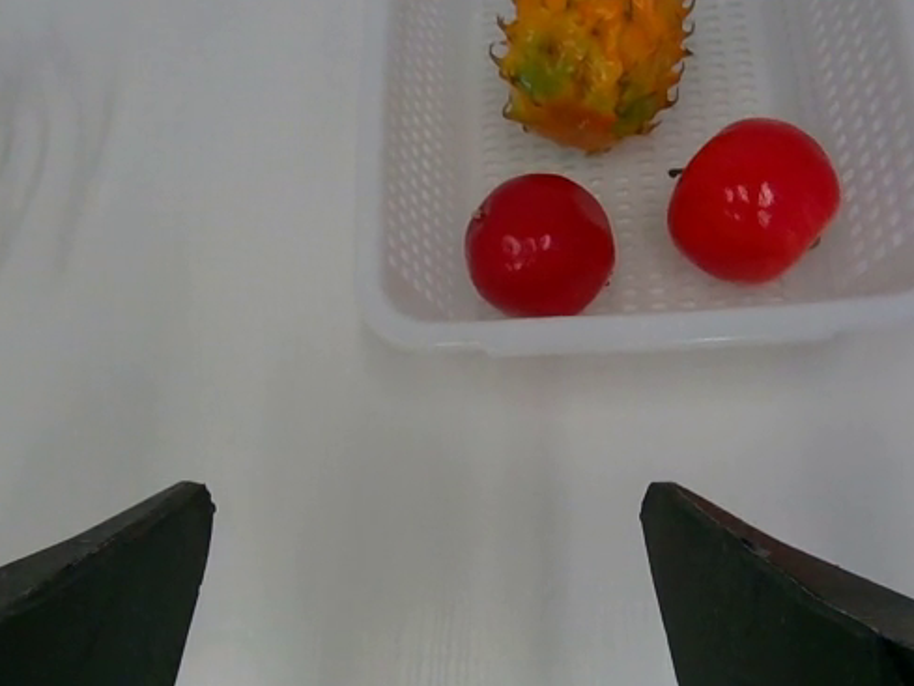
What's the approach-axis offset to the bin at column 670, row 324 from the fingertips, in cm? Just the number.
13.8
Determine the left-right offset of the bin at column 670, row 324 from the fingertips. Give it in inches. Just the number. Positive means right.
3.9
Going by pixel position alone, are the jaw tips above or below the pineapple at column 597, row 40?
below
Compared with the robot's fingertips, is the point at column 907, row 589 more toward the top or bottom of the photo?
bottom
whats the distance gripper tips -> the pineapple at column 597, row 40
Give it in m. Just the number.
0.301
